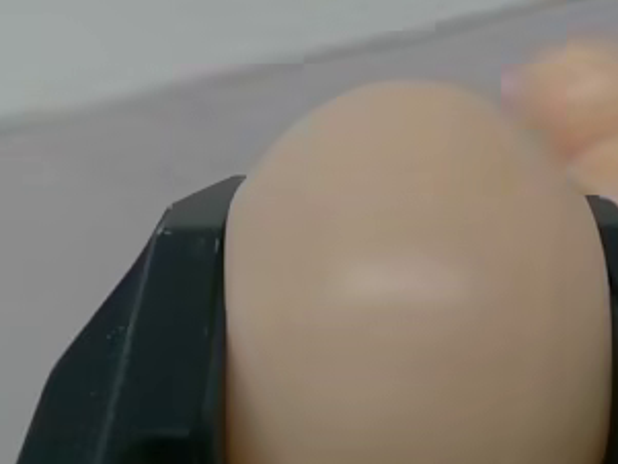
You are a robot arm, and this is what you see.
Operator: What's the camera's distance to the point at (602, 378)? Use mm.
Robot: 68
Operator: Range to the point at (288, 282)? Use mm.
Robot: 68
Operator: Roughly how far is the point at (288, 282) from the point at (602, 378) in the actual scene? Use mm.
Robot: 27
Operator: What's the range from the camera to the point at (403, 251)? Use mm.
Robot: 66
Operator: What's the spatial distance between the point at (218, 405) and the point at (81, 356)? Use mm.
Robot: 12
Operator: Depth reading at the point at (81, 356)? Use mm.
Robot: 67
